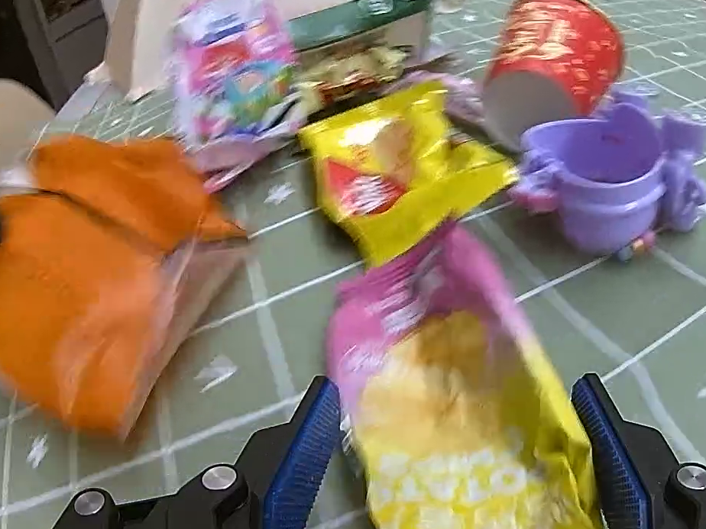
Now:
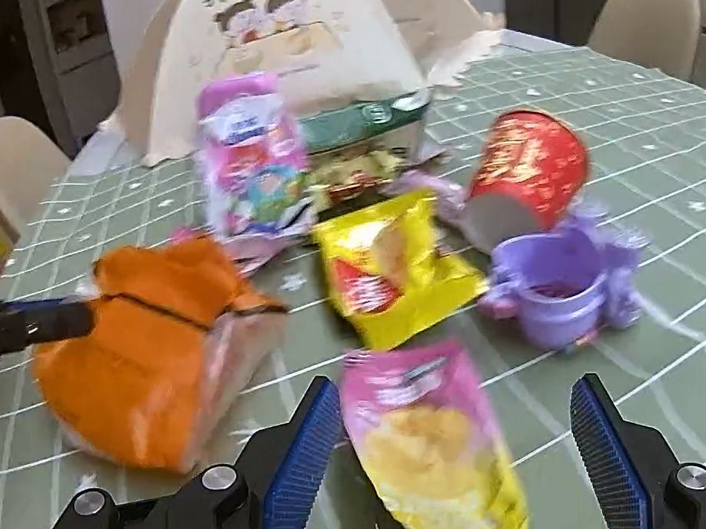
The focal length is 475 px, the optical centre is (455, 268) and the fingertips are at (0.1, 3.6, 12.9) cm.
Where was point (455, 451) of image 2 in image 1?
[483, 376]
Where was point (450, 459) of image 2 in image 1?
[477, 388]
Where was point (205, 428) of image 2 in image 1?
[156, 370]
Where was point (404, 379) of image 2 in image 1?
[413, 291]
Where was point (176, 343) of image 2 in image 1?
[123, 264]
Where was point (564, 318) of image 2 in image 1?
[618, 210]
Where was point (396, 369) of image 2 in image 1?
[401, 281]
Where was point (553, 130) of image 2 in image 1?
[582, 13]
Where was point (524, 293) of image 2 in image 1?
[567, 177]
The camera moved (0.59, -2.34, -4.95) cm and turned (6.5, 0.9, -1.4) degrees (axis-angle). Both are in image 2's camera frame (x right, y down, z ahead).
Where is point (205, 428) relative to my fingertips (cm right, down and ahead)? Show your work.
Same point in image 1: (156, 370)
Lens distortion: significant, but it mostly cancels in the depth
Corrected for the turn = (156, 370) rotated by (-6.5, -0.9, 1.4) degrees = (133, 422)
Shift in x = 133 - 205 = -72 px
Pixels from centre = 133 - 455 = -322 px
Depth = (focal length × move right - pixels from centre × move ahead) / shift = (475 × 0.59 - (-322) × (-4.95)) / (-72) = (280.25 - 1593.9) / (-72) = -1313.65 / (-72) = 18.2 cm
Right of the camera ≈ -11.1 cm
Down from the camera ≈ 7.2 cm
Offset = (right, down, depth) - fingertips = (-11.1, 7.2, 18.2) - (0.1, 3.6, 12.9) = (-11.2, 3.6, 5.3) cm
If I closed now, would that point be between the fingertips? no
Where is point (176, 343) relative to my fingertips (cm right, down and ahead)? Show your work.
Same point in image 1: (123, 264)
Lens distortion: too large to triangulate
Depth ≈ 18.2 cm
Right of the camera ≈ -12.4 cm
Down from the camera ≈ 3.3 cm
Offset = (right, down, depth) - fingertips = (-12.4, 3.3, 18.2) - (0.1, 3.6, 12.9) = (-12.5, -0.3, 5.3) cm
If I closed now, would that point be between the fingertips? no
